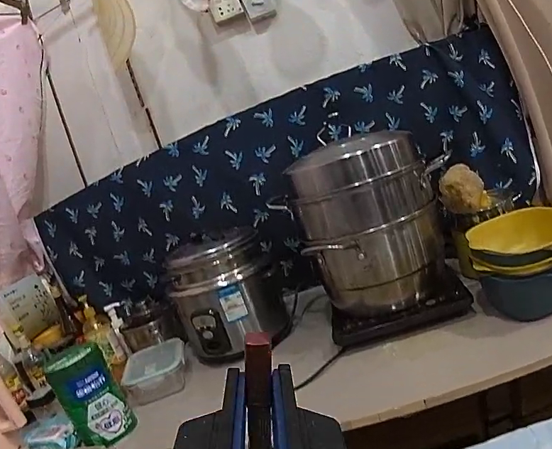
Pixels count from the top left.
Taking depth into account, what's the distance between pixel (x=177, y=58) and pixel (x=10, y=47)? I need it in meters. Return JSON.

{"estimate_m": 0.544}

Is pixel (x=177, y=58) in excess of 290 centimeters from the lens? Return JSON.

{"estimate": false}

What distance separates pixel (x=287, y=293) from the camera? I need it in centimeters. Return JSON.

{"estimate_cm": 122.4}

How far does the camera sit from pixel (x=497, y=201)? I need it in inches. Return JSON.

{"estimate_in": 35.5}

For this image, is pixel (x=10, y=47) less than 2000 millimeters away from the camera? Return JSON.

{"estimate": true}

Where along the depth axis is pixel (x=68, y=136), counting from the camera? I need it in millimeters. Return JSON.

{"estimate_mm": 1301}

